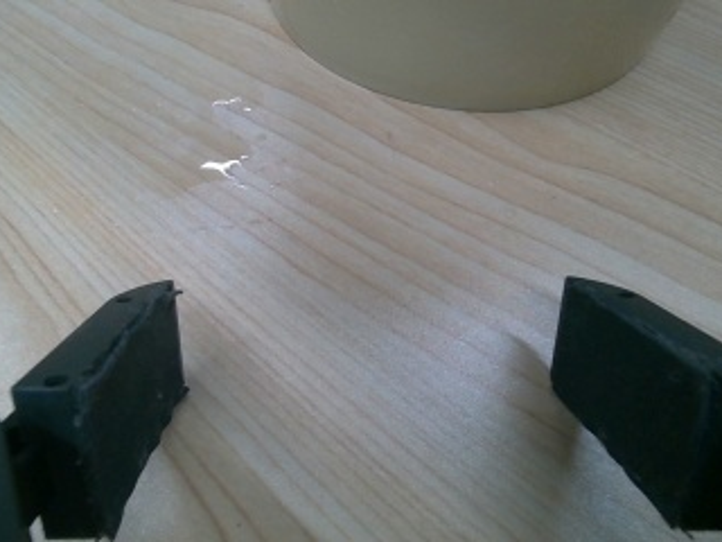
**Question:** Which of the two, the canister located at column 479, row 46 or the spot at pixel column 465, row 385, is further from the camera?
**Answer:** the canister located at column 479, row 46

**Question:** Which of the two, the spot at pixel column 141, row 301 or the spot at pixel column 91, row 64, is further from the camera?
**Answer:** the spot at pixel column 91, row 64

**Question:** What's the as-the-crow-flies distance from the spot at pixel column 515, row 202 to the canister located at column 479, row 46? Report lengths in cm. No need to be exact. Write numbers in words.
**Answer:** four centimetres

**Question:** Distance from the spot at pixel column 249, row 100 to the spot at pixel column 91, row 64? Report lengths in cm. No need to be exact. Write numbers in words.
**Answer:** five centimetres

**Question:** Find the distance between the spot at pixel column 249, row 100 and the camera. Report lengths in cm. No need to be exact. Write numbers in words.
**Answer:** fourteen centimetres

